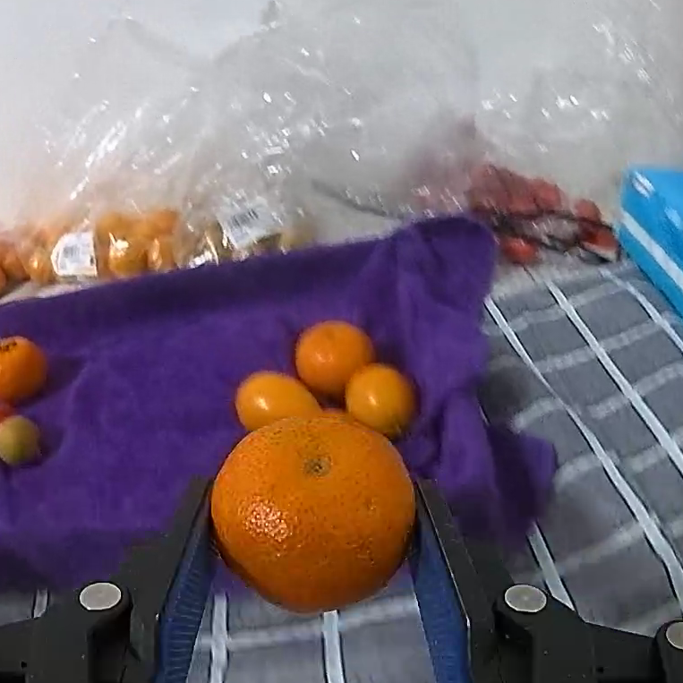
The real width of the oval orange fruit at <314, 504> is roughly 3.9cm.
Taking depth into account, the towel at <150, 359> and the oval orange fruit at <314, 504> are 25.7cm apart.
